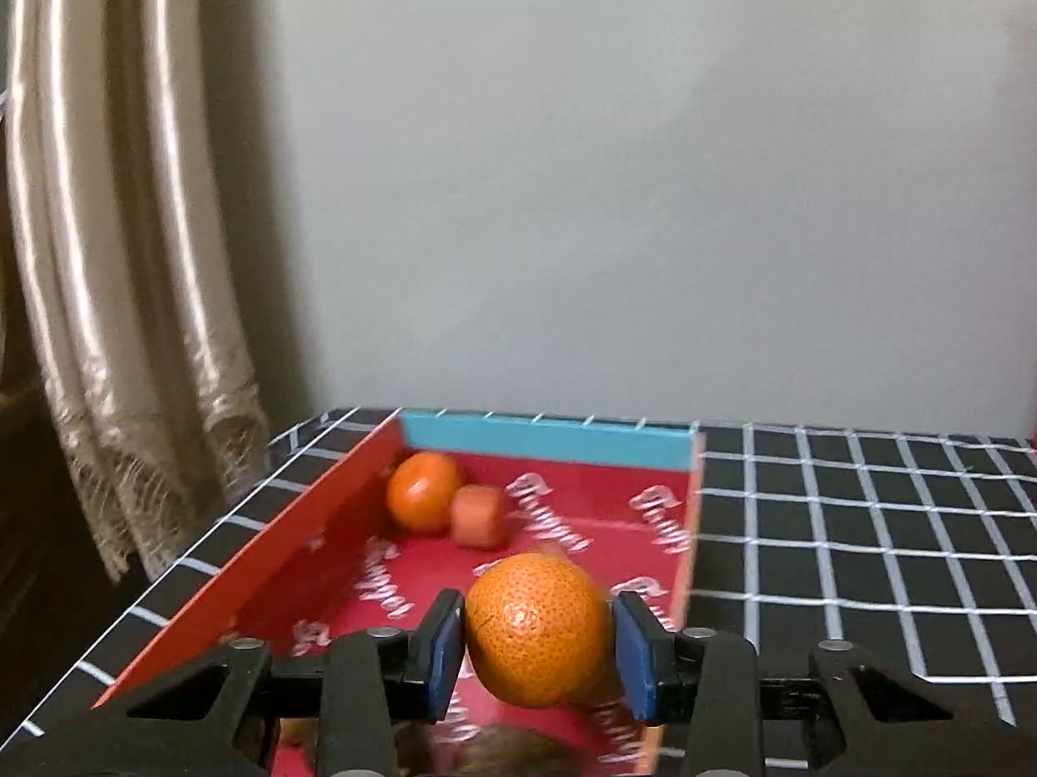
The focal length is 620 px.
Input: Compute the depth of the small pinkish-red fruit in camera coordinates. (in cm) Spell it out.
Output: thirty-one centimetres
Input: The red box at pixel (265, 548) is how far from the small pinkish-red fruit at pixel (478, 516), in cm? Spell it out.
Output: eleven centimetres
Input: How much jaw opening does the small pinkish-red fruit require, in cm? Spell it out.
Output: three centimetres
